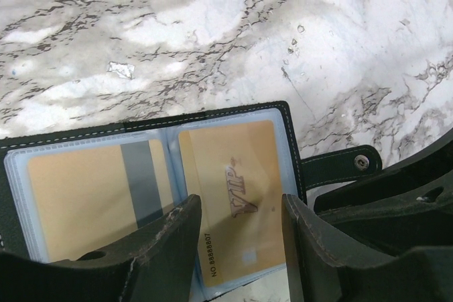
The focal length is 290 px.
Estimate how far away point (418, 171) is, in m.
0.151
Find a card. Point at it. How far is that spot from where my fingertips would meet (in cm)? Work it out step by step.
Where the fingertips would meet: pixel (242, 200), depth: about 14.9 cm
Card: pixel (229, 153), depth: about 16.0 cm
Ahead = object depth - fingertip depth = 16.0 - 14.9 = 1.1 cm
Right of the fingertips: about -0.8 cm
Down from the fingertips: about -2.5 cm
Straight-line distance = sqrt(ahead^2 + right^2 + down^2) = sqrt(1.1^2 + (-0.8)^2 + (-2.5)^2) = 2.8 cm
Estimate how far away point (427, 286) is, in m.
0.034
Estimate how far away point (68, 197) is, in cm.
12.3
